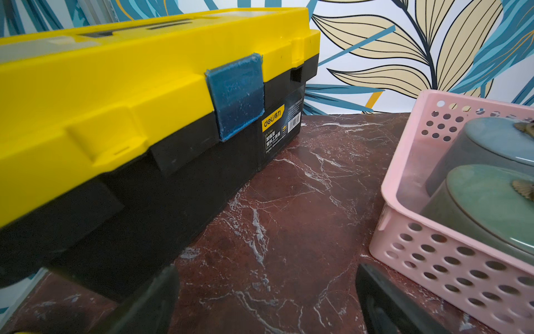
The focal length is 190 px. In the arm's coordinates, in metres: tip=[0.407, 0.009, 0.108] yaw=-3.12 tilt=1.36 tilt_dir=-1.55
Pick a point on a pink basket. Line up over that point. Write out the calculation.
Pink basket: pixel (475, 276)
Going straight down, the gripper lands at: (268, 327)
Offset right in the image ~ 0.152 m
Offset up in the image ~ 0.016 m
Image right, in the arm's axes = (cos(yaw), sin(yaw)) = (cos(-3.12), sin(-3.12)) = (-1.000, -0.022)
Image up, in the arm's axes = (-sin(yaw), cos(yaw)) = (0.022, -1.000)
Move = offset right * image right + offset up * image up = 0.152 * (-1.000, -0.022) + 0.016 * (0.022, -1.000) = (-0.152, -0.019) m
New position = tip + move = (0.407, 0.009) + (-0.152, -0.019) = (0.255, -0.010) m
Distance to move = sqrt((-0.152)**2 + (-0.019)**2) = 0.153 m
Already lined up (within 0.02 m)? 0.153 >= 0.02, so no
